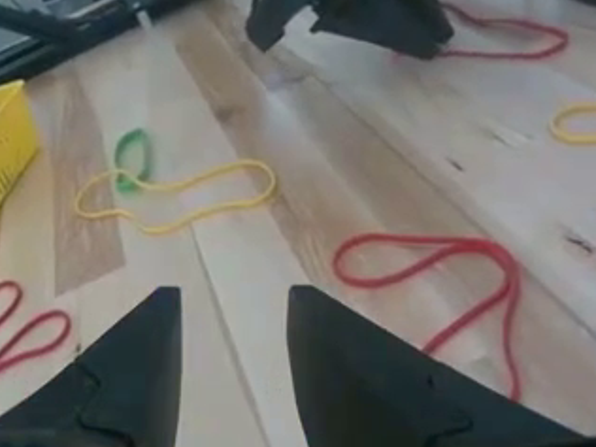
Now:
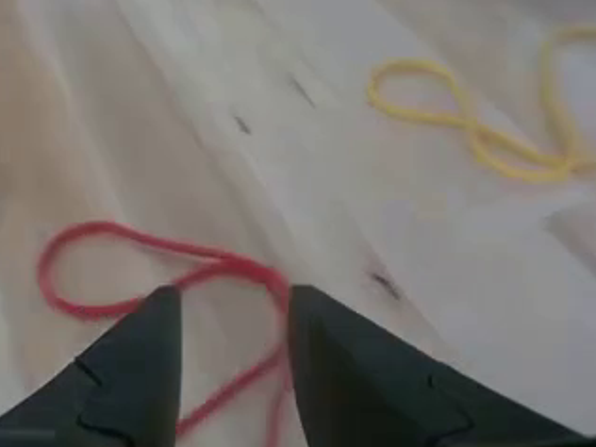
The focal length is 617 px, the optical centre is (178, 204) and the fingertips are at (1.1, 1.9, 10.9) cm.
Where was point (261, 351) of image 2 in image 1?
[493, 290]
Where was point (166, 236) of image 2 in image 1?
[415, 235]
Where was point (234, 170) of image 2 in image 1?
[454, 193]
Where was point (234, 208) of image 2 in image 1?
[460, 214]
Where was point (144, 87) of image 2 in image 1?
[382, 155]
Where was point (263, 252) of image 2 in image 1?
[485, 236]
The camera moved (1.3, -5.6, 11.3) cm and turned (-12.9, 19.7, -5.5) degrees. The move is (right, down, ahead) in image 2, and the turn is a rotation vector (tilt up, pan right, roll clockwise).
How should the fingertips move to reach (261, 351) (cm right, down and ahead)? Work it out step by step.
Same point in image 1: (493, 290)
Lens distortion: small
Without the rotation = (493, 290) rotated by (12.9, -19.7, 5.5) degrees = (253, 165)
Parallax in y = 165 - 351 = -186 px
Pixels from centre = 165 - 204 = -39 px
Depth = (focal length * move down - pixels from centre * move ahead) / parallax = (617 * (-5.6) - (-39) * 11.3) / (-186) = (-3455.2 - (-440.7)) / (-186) = -3014.5 / (-186) = 16.2 cm
Right of the camera = (x - centre x) * depth / focal length = (261 - 178) * 16.2 / 617 = 2.2 cm
Down from the camera = (y - centre y) * depth / focal length = (351 - 204) * 16.2 / 617 = 3.9 cm
Offset = (right, down, depth) - fingertips = (2.2, 3.9, 16.2) - (1.1, 1.9, 10.9) = (1.1, 2.0, 5.3) cm
Between the fingers? no
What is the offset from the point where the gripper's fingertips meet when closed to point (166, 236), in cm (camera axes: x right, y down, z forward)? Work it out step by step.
Same point in image 1: (415, 235)
Lens distortion: small
Without the rotation = (415, 235) rotated by (12.9, -19.7, 5.5) degrees = (196, 108)
Parallax in y = 108 - 236 = -128 px
Pixels from centre = 108 - 204 = -96 px
Depth = (focal length * move down - pixels from centre * move ahead) / parallax = (617 * (-5.6) - (-96) * 11.3) / (-128) = (-3455.2 - (-1084.8)) / (-128) = -2370.4 / (-128) = 18.5 cm
Right of the camera = (x - centre x) * depth / focal length = (166 - 178) * 18.5 / 617 = -0.4 cm
Down from the camera = (y - centre y) * depth / focal length = (236 - 204) * 18.5 / 617 = 1.0 cm
Offset = (right, down, depth) - fingertips = (-0.4, 1.0, 18.5) - (1.1, 1.9, 10.9) = (-1.5, -0.9, 7.6) cm
Between the fingers? no
